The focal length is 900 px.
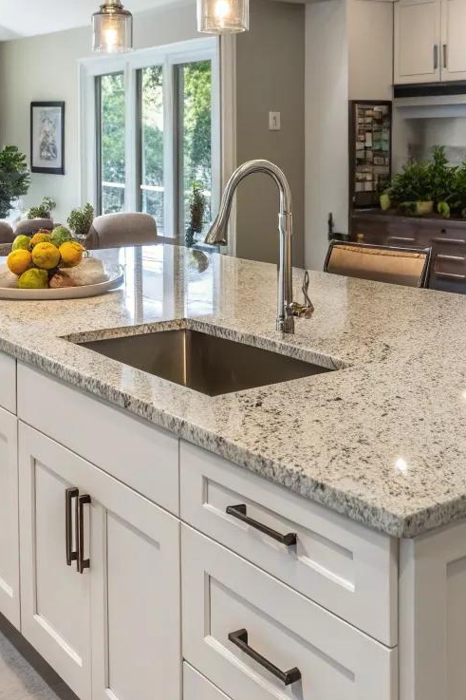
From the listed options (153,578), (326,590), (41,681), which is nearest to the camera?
(326,590)

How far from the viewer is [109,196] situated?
8.40 m

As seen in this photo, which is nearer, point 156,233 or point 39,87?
point 156,233

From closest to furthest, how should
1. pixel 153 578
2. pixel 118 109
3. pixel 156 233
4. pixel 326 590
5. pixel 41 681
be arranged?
pixel 326 590 → pixel 153 578 → pixel 41 681 → pixel 156 233 → pixel 118 109

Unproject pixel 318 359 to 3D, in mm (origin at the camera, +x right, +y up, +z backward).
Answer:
(185, -18, -1939)

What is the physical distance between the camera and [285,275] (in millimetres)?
2128

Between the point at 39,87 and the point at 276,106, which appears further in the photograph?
the point at 39,87

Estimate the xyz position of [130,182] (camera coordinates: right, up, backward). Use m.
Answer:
(-0.90, 1.47, -7.83)

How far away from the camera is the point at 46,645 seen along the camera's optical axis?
2163 millimetres

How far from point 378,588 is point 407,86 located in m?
5.79

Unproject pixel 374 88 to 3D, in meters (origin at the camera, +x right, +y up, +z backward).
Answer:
(1.03, 1.90, -6.37)

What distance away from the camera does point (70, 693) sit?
89.2 inches

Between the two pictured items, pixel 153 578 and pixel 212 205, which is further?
pixel 212 205

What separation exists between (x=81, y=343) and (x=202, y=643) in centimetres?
86

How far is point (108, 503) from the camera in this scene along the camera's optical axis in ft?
5.92

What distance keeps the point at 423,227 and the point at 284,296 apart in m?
4.16

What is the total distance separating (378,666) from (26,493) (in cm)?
123

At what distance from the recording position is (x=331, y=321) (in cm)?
226

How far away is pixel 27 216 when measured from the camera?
8.69 metres

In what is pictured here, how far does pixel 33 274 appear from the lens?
2.69 meters

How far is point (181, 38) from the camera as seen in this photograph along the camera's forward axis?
6.90 m

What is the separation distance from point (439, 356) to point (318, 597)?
0.79 meters

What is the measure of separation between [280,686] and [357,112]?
18.0 feet
